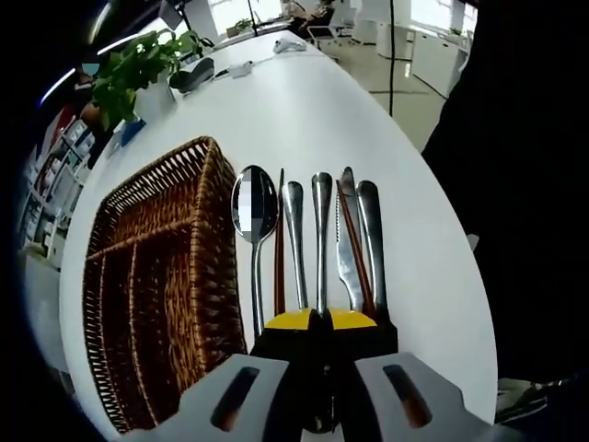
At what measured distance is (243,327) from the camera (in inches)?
5.03

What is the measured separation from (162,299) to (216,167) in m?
0.13

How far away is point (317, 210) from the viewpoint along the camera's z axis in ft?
0.53

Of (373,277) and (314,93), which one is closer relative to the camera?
(373,277)

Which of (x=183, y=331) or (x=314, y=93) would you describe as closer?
(x=183, y=331)

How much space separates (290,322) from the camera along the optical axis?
91 millimetres

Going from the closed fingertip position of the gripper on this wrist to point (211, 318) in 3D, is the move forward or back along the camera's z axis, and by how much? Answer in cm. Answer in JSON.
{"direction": "back", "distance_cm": 2.7}

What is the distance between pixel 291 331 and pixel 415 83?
259.8 centimetres

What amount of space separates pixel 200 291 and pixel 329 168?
5.98 inches

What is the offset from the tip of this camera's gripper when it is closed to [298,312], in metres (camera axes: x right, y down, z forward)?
(-0.005, -0.002, -0.022)

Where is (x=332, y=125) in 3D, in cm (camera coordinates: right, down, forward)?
(2.5, -12.2, 21.3)

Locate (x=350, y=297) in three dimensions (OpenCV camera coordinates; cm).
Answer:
(2.7, 5.1, 13.1)

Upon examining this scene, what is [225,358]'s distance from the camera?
9.4cm

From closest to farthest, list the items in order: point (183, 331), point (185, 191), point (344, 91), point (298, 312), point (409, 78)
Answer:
point (298, 312), point (183, 331), point (185, 191), point (344, 91), point (409, 78)

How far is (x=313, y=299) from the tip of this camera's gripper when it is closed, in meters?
0.01

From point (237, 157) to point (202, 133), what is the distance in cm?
12.1

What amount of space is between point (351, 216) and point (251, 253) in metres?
0.09

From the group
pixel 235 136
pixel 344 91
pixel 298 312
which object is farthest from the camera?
pixel 344 91

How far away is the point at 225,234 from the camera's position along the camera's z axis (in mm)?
146

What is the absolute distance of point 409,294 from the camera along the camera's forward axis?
0.13m

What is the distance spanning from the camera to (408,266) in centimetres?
13.5

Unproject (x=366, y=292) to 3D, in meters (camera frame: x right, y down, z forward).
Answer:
(0.039, 0.047, 0.128)

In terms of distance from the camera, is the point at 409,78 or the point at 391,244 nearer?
the point at 391,244

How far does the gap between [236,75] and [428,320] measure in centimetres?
59.1

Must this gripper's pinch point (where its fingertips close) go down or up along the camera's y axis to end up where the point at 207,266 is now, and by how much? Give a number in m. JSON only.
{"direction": "up", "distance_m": 0.024}

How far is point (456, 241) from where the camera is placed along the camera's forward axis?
0.14 metres

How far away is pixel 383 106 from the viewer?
136.8cm
